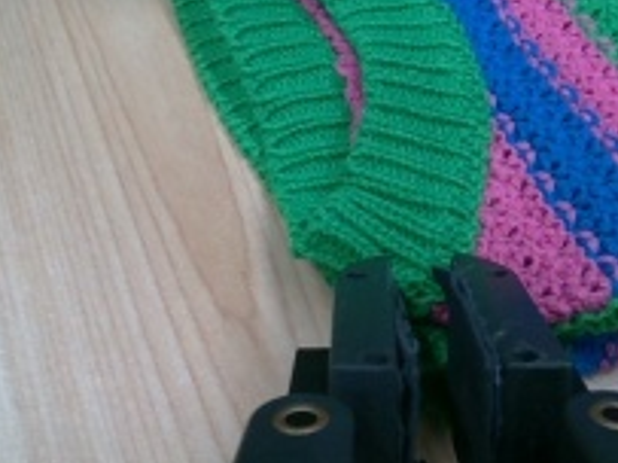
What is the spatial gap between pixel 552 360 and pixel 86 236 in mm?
89

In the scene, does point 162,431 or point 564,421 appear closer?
point 564,421

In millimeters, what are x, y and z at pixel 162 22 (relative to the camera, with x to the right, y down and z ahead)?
(-31, -45, 150)

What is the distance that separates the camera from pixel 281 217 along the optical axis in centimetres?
12.1

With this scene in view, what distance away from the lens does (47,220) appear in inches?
5.00

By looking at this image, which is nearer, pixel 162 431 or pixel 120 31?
pixel 162 431

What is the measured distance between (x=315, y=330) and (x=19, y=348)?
0.050m

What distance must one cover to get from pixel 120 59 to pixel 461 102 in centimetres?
7.7

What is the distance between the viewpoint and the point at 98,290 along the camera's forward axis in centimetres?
12.0

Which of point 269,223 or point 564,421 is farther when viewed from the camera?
point 269,223

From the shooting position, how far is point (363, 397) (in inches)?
2.75

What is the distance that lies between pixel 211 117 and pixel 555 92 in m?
0.065

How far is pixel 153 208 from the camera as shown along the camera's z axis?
0.419 ft

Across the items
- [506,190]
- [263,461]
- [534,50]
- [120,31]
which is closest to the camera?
[263,461]

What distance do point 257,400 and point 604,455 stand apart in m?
0.062

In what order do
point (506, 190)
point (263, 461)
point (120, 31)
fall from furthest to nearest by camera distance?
point (120, 31) → point (506, 190) → point (263, 461)

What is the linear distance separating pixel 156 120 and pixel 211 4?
25 mm

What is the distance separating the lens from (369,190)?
0.101 meters

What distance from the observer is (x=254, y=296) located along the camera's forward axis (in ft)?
0.387

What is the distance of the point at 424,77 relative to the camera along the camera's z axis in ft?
0.360

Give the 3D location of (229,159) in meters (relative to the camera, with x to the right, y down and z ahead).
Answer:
(-0.015, -0.014, 0.130)

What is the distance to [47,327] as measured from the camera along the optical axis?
11.7 centimetres

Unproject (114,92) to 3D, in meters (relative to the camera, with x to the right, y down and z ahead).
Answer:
(-0.040, -0.028, 0.142)
